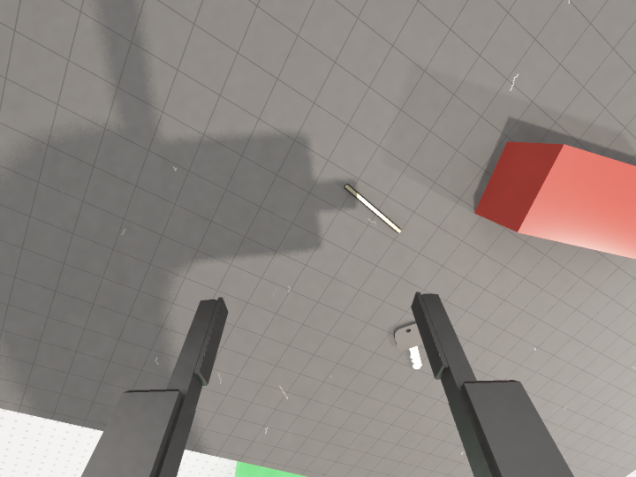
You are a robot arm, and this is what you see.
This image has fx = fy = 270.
### Camera distance of the key at (409,341)? Tell me briefly.
The key at (409,341) appears at a camera distance of 22.6 cm.

### Camera distance of pixel (76,405)? Tell me briefly.
Pixel (76,405) appears at a camera distance of 21.7 cm.

### Camera distance of the block at (564,196)? Tell me briefly.
The block at (564,196) appears at a camera distance of 15.0 cm.

